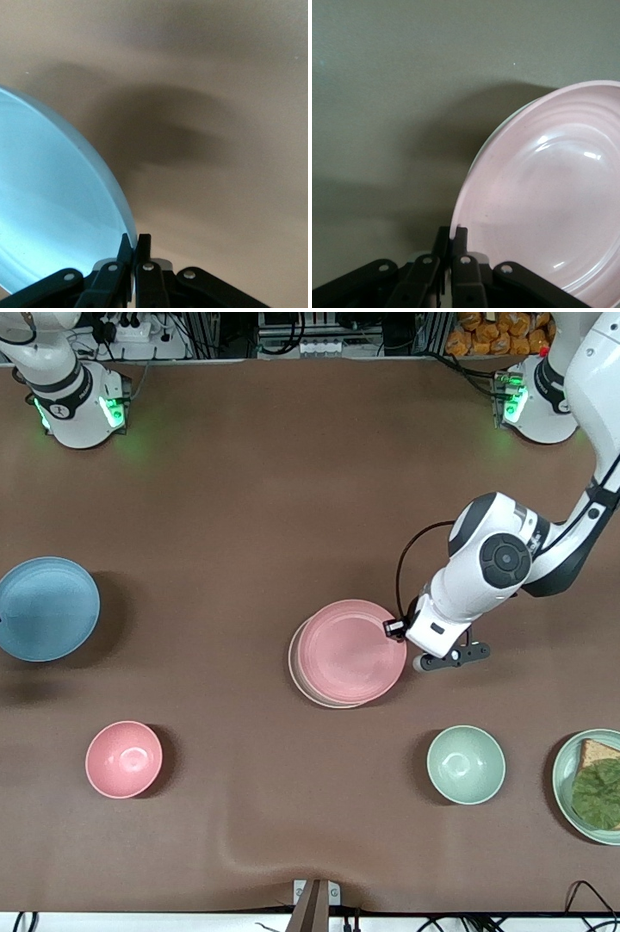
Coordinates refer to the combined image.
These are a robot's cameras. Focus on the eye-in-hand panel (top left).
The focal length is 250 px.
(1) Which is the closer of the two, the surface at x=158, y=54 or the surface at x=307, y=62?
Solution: The surface at x=307, y=62.
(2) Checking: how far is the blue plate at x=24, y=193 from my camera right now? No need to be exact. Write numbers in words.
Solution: Twenty centimetres.
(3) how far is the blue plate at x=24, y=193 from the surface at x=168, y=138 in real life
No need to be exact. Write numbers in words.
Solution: Thirteen centimetres.
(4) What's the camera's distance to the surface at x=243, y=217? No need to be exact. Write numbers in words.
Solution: Twenty-five centimetres.
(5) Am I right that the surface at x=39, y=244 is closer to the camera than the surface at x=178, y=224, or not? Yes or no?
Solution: Yes.
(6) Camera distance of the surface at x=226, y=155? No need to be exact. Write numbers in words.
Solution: Twenty-two centimetres.
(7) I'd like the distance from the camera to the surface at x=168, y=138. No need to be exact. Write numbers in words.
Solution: Twenty-three centimetres.
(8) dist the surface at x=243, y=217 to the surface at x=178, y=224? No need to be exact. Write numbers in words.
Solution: Seven centimetres.
